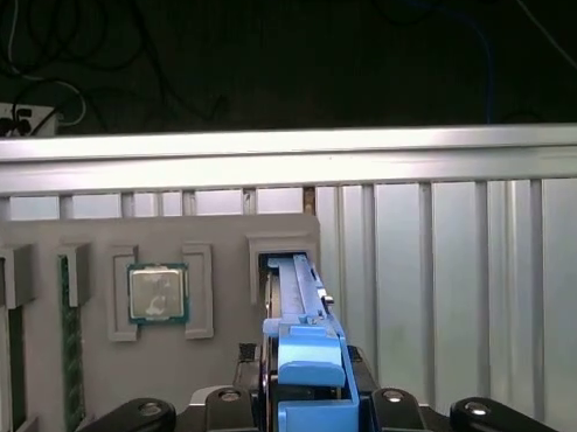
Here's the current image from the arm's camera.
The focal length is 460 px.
Q1. Moving at the same steady speed straight from the camera, which could the gripper reach last, the processor seen at (158, 292) or the disk seen at (298, 290)? Answer in JSON.
A1. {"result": "the processor"}

Q2. If crop_x is updated from the disk seen at (298, 290)'s center x to the processor seen at (158, 292)'s center x, does the crop move toward the left or right? Answer in JSON.
A2. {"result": "left"}

Q3. Leaving out the nearer of the processor seen at (158, 292) and the disk seen at (298, 290) to the camera, is the processor seen at (158, 292) the one left? Answer in JSON.
A3. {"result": "yes"}

Q4. For an arm entering from the right edge of the camera's view, which of the disk seen at (298, 290) or the processor seen at (158, 292) is first in line? Answer in JSON.
A4. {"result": "the disk"}

